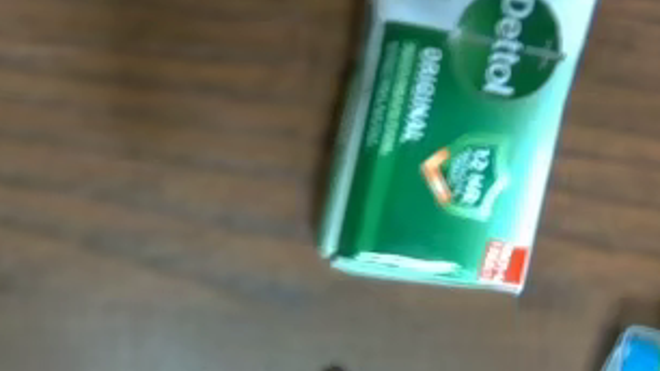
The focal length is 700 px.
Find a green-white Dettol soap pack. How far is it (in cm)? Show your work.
Location: (479, 1)
Edges: (349, 86), (554, 137)
Span in the image = sqrt((554 - 349)^2 + (137 - 86)^2) = 211 px
True span ≈ 5.4 cm
Depth = focal length * true span / span in the image = 700 * 5.4 / 211 = 17.9 cm
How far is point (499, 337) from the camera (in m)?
0.217
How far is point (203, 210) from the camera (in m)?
0.204
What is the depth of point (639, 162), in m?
0.210
